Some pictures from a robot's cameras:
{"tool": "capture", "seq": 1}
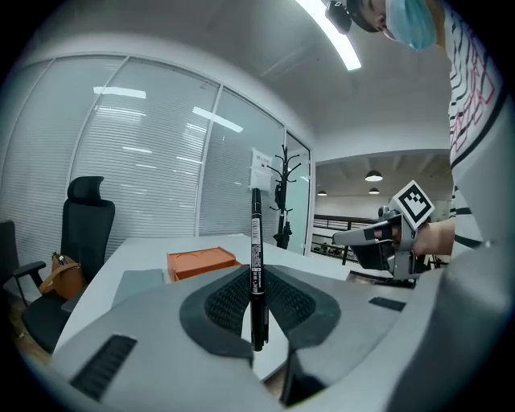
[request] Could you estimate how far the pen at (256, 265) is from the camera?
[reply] about 10.6cm
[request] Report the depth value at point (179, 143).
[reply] about 84.9cm
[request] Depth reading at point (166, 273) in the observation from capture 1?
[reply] about 38.9cm
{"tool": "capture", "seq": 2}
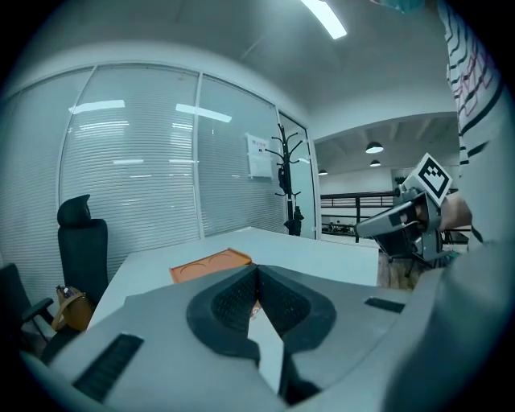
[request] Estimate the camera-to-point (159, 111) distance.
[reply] about 64.9cm
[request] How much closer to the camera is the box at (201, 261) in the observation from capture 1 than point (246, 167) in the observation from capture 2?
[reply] 78.2cm
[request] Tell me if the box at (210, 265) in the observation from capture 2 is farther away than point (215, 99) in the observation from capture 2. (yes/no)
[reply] no
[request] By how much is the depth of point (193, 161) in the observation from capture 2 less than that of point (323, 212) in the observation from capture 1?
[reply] 340.9cm
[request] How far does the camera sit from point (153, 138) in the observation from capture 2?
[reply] about 65.9cm
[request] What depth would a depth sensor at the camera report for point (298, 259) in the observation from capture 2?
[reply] about 49.4cm
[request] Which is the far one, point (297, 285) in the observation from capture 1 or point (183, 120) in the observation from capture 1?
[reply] point (183, 120) in the observation from capture 1
